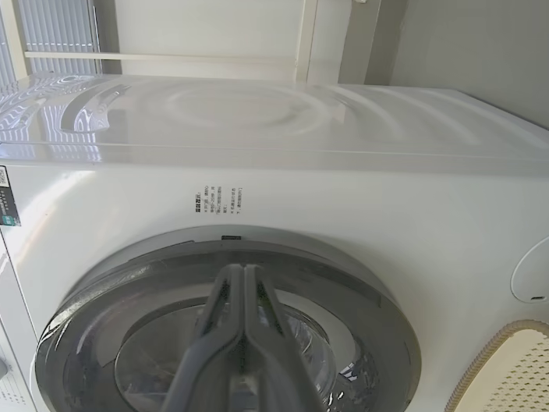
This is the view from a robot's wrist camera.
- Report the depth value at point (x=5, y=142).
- Approx. 352 mm
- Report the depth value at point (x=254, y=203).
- Approx. 364 mm
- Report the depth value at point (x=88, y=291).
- Approx. 353 mm
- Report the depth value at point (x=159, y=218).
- Approx. 362 mm
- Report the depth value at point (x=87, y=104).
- Approx. 482 mm
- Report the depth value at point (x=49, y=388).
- Approx. 413 mm
